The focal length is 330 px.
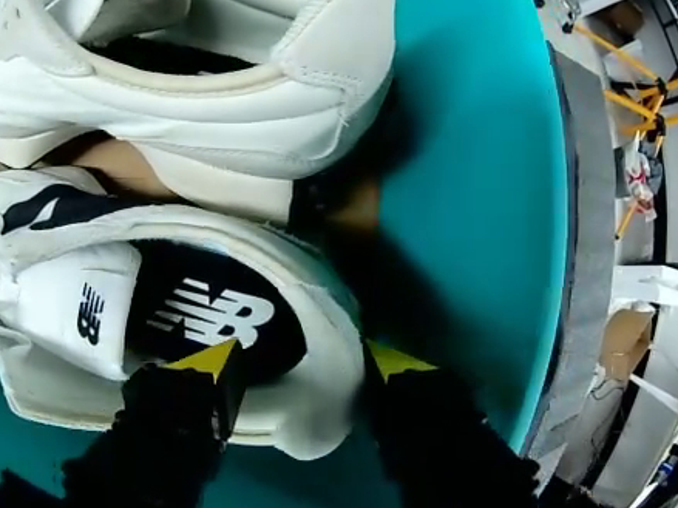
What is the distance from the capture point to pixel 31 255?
8.6cm

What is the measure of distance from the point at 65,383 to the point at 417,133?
0.192m

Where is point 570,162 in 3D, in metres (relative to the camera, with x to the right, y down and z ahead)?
(0.228, -0.080, 0.248)

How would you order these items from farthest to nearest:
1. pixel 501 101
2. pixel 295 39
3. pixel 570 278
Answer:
pixel 570 278 > pixel 501 101 > pixel 295 39

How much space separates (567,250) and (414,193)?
0.219 metres

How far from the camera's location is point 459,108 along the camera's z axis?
0.354 feet

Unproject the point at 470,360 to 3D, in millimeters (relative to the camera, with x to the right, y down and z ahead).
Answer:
(46, 37, 101)

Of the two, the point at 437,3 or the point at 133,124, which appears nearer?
the point at 133,124

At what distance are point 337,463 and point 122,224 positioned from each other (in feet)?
0.468

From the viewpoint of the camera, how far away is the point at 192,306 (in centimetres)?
13.3

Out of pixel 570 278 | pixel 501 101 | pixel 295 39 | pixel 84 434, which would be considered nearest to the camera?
pixel 295 39

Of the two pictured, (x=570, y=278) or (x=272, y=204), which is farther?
(x=570, y=278)

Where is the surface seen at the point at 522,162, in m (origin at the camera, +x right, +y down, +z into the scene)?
(0.053, -0.024, 0.079)

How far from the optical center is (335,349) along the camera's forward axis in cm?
10.3

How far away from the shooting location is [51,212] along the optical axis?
98mm

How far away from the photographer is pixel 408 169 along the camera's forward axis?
0.154m

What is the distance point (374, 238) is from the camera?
19.9 centimetres

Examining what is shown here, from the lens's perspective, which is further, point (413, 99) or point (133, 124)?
point (413, 99)

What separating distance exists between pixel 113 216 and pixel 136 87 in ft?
0.164

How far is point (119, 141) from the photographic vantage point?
158mm

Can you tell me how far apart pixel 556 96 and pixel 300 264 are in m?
0.092

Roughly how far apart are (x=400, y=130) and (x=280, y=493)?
18.6 centimetres

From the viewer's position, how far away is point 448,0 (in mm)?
100
